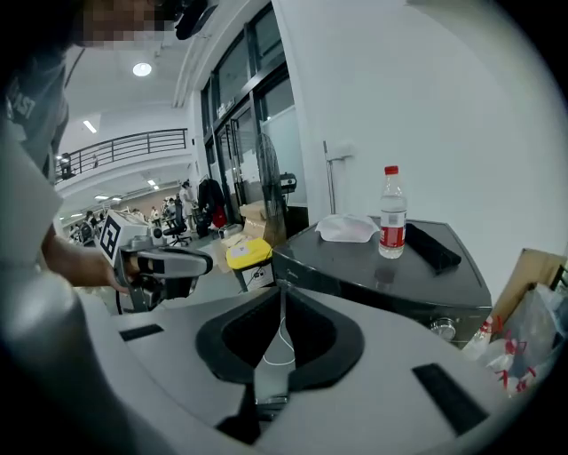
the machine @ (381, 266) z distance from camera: 27.3 cm
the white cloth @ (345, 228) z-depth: 41.3 cm
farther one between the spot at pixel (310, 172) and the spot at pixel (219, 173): the spot at pixel (219, 173)
